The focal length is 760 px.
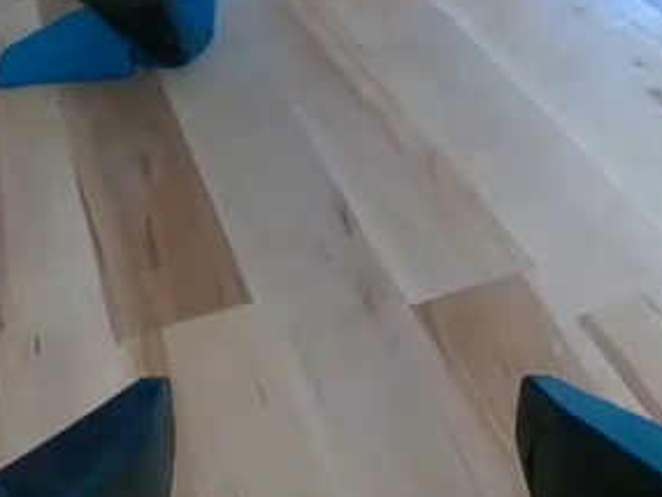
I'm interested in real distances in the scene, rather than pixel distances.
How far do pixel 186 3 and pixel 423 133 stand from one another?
0.384 ft

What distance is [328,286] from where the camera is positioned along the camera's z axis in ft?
0.776

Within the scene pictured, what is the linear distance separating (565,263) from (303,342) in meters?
0.088

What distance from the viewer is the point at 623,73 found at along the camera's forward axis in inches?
12.52

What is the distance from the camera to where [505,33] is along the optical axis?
0.341m

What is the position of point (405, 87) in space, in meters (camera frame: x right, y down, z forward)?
(0.030, -0.065, 0.312)

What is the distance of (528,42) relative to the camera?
0.335 m

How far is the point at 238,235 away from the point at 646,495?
0.621 ft

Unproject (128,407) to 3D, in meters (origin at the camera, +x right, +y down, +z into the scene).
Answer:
(-0.025, 0.020, 0.092)

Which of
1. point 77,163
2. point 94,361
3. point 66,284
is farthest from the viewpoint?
point 77,163

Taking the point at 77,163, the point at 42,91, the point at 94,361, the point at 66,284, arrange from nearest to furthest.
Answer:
the point at 94,361
the point at 66,284
the point at 77,163
the point at 42,91

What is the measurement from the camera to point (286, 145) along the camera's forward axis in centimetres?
28.6

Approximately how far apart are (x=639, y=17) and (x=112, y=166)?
0.789 ft

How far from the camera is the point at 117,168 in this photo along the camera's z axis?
0.909 feet

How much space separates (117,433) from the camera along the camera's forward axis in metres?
0.084

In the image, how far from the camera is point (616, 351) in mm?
219

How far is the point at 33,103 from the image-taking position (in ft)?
1.009

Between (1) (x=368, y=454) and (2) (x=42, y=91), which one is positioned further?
(2) (x=42, y=91)

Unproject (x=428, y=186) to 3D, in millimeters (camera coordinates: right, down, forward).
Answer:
(34, -21, 269)

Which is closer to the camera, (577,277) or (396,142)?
(577,277)

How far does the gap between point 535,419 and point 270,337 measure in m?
0.129

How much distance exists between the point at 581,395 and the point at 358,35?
10.48 inches

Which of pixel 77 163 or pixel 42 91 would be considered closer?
pixel 77 163
